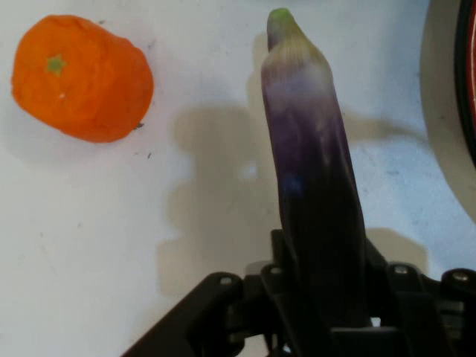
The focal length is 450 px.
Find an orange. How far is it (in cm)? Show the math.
Position in the image: (82, 78)
Edges: (57, 128), (106, 31)
Size in pixels = √((106 - 57)² + (128 - 31)²) = 109 px
Actual size ≈ 5.2 cm
Depth = focal length · actual size / size in pixels = 450 · 5.2 / 109 = 21.5 cm
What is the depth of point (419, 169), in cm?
23.1
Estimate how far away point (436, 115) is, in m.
0.230
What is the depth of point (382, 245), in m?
0.233
